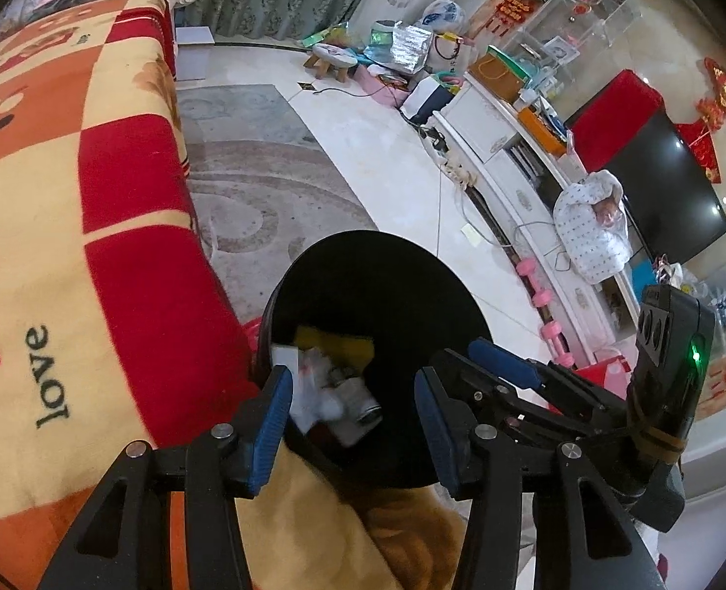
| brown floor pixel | brown floor not visible |
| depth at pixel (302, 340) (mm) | 338 |
